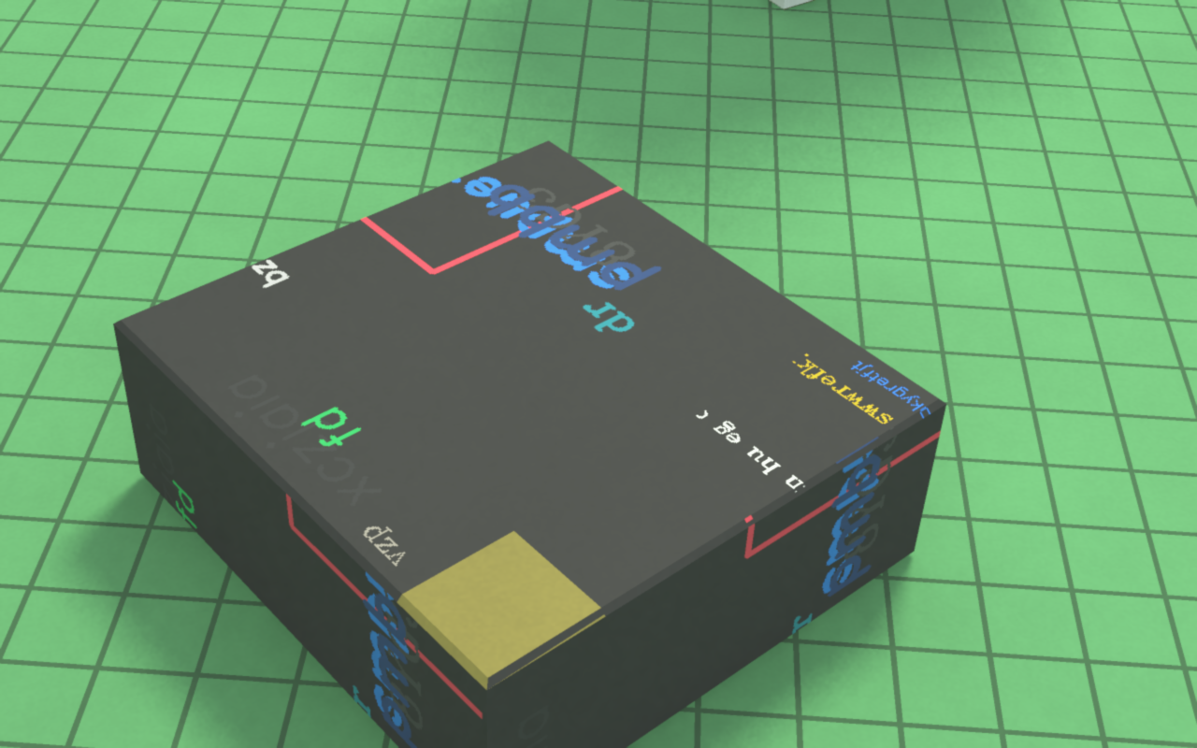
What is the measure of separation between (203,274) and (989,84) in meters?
0.168

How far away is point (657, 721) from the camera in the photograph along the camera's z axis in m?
0.220

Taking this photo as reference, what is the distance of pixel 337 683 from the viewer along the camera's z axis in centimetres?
22.5

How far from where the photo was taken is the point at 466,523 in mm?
207

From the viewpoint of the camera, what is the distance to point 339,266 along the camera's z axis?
24.7cm

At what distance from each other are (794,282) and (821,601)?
0.261 feet

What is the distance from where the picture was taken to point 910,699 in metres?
0.226

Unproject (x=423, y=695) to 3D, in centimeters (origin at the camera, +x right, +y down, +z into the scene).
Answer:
(-2.1, 3.8, 20.3)

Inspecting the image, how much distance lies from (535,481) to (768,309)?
49mm

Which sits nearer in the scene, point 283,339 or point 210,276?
point 283,339

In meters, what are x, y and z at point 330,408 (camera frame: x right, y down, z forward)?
(-0.035, 0.004, 0.222)

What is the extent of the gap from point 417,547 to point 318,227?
0.381 ft

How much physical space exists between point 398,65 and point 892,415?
0.165 metres

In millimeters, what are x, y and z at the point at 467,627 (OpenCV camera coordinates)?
(-15, 29, 194)

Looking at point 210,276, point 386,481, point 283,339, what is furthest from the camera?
point 210,276

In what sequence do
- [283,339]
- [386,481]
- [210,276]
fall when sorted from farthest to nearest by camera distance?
1. [210,276]
2. [283,339]
3. [386,481]

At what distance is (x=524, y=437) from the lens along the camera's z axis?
0.219m

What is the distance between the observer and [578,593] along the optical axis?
199 millimetres

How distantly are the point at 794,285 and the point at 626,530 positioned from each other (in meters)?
0.102

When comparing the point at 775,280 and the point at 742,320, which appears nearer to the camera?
the point at 742,320

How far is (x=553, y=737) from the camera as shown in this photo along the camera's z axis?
0.203m

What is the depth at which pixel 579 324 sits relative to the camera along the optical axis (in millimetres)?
238
